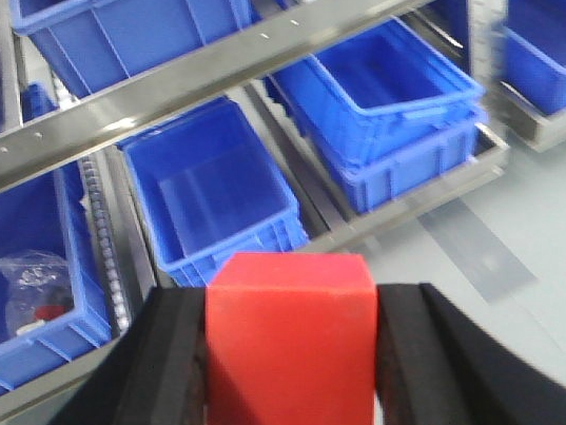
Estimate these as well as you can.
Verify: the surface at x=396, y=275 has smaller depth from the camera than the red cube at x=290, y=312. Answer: no
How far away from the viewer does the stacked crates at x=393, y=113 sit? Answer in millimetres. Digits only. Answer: 1038
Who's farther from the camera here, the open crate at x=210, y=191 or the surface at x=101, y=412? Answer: open crate at x=210, y=191
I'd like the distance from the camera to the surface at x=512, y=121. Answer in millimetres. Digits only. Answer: 1332
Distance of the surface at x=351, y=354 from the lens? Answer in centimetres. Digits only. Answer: 10.7
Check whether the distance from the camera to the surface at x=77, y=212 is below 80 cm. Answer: no
